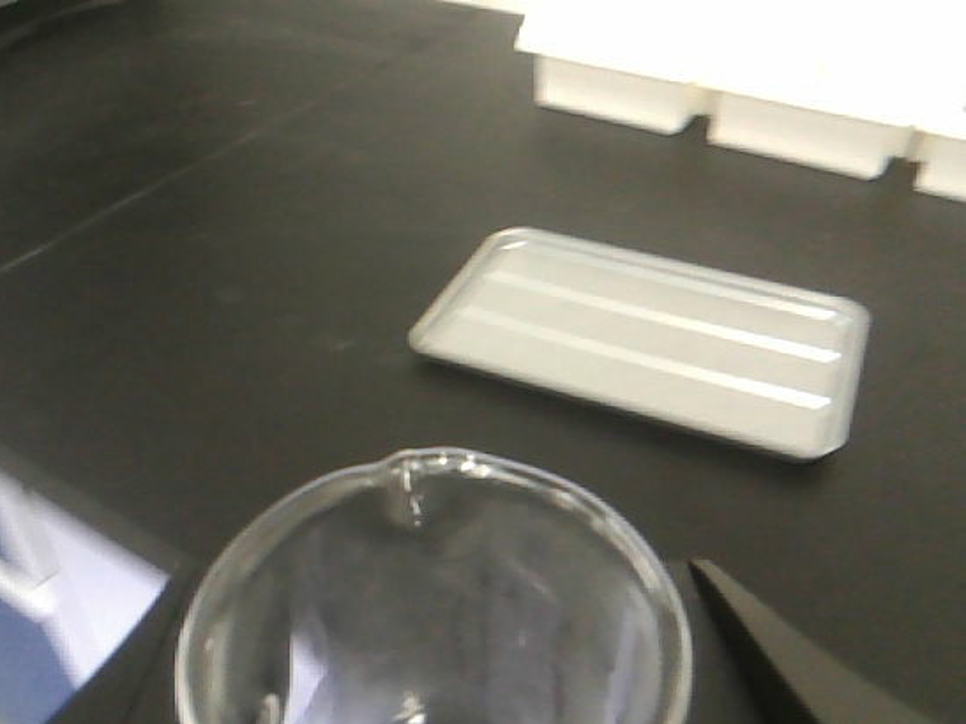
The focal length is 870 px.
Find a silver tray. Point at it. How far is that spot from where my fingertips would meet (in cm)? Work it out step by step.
Where the fingertips would meet: at (442, 613), depth ≈ 12.0 cm
Silver tray: at (735, 357), depth ≈ 51.0 cm
Ahead = object depth − fingertip depth = 51.0 − 12.0 = 39.0 cm
Right of the fingertips ≈ 17.0 cm
Down from the fingertips ≈ -5.2 cm
Distance = √(ahead² + right² + down²) = √(39.0² + 17.0² + (-5.2)²) = 42.9 cm
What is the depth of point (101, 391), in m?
0.499
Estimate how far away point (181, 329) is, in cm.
54.3
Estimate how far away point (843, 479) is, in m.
0.443
